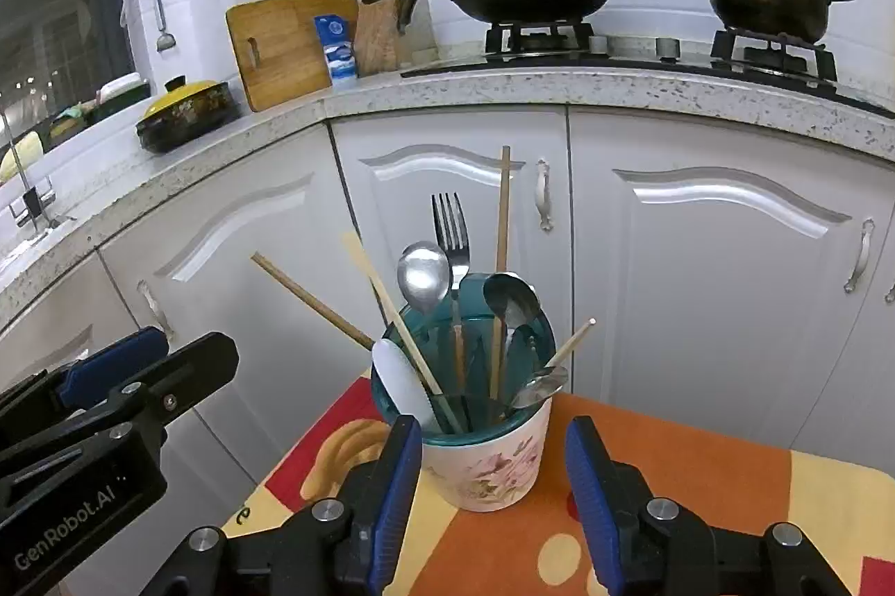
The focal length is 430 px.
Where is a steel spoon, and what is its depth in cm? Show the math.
Position in the image: (424, 275)
Edges: (406, 247), (440, 301)
Size in pixels = sqrt((440 - 406)**2 + (301 - 247)**2) = 64 px
Physical size ~ 4.6 cm
Depth = focal length * physical size / size in pixels = 430 * 4.6 / 64 = 30.9 cm
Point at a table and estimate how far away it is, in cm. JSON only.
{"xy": [726, 487], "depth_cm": 28.9}
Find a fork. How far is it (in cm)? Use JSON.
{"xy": [452, 237], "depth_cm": 30.0}
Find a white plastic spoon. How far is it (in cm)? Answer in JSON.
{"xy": [400, 383], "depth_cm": 23.6}
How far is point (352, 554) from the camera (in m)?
0.070
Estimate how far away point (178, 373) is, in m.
0.110
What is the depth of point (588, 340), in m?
0.712
